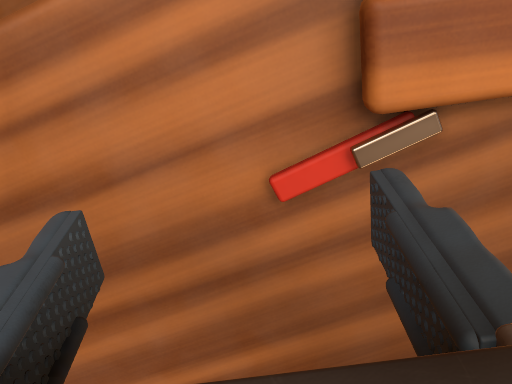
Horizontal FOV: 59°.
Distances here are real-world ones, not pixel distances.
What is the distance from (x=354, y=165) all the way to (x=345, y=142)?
1.5cm

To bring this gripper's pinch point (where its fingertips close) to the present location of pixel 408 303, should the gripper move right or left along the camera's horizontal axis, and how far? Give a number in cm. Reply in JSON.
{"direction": "right", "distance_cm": 4.9}

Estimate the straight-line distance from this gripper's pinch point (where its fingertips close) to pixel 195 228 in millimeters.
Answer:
135

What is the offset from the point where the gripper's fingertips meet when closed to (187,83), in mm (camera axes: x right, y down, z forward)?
(-29, -71, 92)

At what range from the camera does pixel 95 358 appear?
33.0 cm

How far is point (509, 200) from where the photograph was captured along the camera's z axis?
279 millimetres

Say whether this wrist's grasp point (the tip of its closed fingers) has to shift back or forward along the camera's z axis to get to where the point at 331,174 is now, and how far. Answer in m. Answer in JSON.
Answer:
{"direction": "forward", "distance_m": 0.108}

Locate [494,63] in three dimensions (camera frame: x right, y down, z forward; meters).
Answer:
(0.118, -0.063, 0.221)

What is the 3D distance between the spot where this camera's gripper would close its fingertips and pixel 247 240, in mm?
137

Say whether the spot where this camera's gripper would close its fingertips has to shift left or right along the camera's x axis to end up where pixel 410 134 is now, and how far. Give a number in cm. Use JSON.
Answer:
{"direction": "right", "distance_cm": 9.3}

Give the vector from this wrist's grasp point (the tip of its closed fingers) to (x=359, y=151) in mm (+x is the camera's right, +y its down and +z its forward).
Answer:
(66, -34, 96)

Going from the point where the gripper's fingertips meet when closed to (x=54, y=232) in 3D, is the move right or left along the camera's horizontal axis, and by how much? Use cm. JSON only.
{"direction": "left", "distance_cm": 5.2}

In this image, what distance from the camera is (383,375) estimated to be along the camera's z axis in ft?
0.203

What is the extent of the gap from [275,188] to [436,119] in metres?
0.096

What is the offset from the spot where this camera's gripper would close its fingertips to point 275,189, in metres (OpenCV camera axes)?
(0.020, -0.013, 0.112)

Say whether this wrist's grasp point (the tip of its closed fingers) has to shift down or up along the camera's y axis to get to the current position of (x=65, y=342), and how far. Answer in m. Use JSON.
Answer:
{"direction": "down", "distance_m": 0.030}

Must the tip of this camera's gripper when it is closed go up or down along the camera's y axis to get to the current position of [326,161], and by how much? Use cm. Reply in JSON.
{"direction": "up", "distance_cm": 2.9}

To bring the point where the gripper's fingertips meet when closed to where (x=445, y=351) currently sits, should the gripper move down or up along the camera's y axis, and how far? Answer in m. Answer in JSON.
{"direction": "down", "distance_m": 0.023}

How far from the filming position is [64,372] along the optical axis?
4.60 inches

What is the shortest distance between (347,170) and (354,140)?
0.018 m
